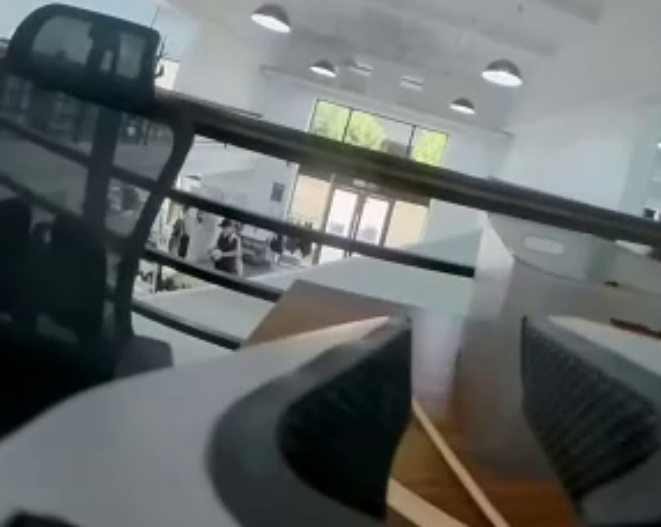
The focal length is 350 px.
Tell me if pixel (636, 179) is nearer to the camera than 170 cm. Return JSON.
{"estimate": false}
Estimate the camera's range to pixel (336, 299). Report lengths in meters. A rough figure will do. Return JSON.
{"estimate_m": 0.71}
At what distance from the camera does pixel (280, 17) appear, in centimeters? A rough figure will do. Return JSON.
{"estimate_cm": 377}
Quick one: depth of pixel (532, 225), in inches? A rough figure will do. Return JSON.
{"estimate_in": 22}
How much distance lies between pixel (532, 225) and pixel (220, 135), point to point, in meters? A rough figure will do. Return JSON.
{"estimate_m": 0.73}
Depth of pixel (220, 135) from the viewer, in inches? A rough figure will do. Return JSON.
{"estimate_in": 33}
